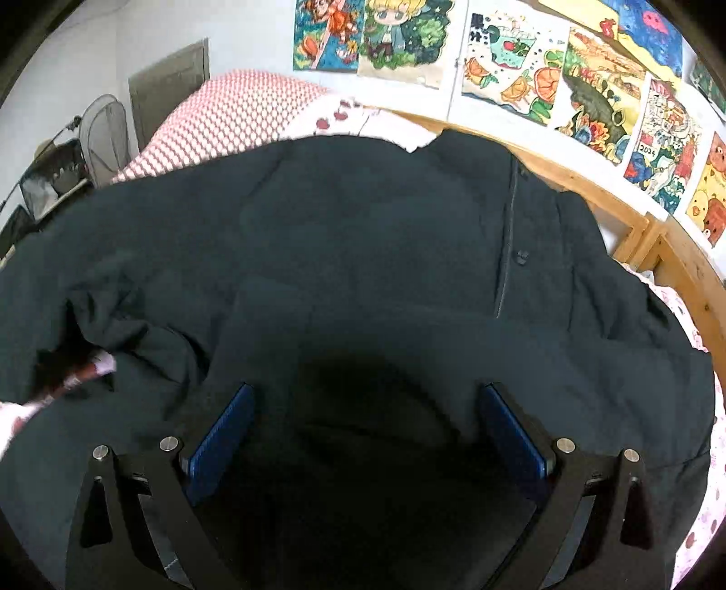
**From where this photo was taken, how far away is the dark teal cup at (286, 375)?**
I can't spot any dark teal cup.

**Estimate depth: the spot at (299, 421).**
113 mm, roughly.

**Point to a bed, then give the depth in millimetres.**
(236, 114), 225 mm

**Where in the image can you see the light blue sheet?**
I don't see any light blue sheet in this image.

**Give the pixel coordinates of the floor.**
No floor in view, so I can't say.

